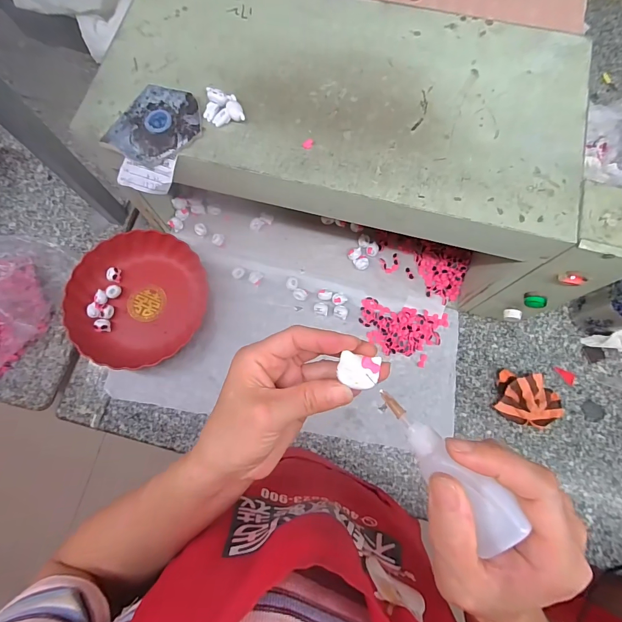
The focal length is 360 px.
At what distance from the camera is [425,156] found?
1.342 feet

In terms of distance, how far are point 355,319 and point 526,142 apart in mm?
365

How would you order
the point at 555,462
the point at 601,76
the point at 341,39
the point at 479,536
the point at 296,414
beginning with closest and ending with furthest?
the point at 479,536, the point at 296,414, the point at 341,39, the point at 555,462, the point at 601,76

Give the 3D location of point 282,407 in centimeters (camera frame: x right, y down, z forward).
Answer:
(-1.8, 5.8, 22.0)

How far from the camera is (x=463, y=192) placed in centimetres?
39.9

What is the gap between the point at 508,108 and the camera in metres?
0.426

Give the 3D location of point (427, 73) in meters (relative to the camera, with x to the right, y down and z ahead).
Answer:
(0.143, -0.292, 0.442)

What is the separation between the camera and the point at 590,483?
0.593 m

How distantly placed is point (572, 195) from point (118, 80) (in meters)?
0.545

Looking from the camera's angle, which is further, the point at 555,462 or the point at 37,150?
the point at 555,462

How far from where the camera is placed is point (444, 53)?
451mm

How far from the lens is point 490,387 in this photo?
0.632 meters

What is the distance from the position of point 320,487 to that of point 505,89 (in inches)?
20.05

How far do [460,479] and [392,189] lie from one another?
31.3cm

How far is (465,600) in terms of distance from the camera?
17.0cm

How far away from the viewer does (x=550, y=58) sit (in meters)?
0.448

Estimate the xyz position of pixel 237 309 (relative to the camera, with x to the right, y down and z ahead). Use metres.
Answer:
(-0.138, -0.004, 0.671)

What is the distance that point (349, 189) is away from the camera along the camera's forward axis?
0.402 meters

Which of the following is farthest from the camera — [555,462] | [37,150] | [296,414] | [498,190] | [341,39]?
[555,462]

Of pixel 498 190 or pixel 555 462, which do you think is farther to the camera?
pixel 555 462

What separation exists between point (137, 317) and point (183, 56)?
429 millimetres

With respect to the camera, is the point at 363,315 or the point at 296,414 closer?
the point at 296,414

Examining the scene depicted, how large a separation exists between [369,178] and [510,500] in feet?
1.099
